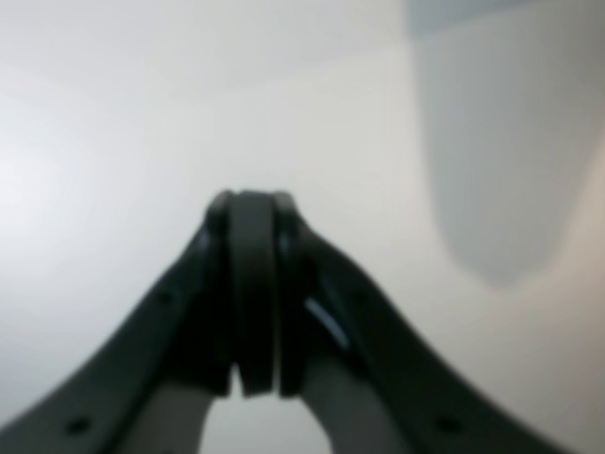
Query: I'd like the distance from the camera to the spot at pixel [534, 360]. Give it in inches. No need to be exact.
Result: roughly 10 inches
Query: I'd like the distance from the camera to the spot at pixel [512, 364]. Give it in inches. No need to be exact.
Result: roughly 9 inches
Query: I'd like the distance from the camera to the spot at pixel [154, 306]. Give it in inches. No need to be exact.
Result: roughly 3 inches
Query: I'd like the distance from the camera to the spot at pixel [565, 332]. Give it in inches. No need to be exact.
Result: roughly 10 inches
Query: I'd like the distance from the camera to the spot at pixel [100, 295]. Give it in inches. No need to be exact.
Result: roughly 9 inches
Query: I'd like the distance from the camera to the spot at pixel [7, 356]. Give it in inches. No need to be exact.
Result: roughly 8 inches
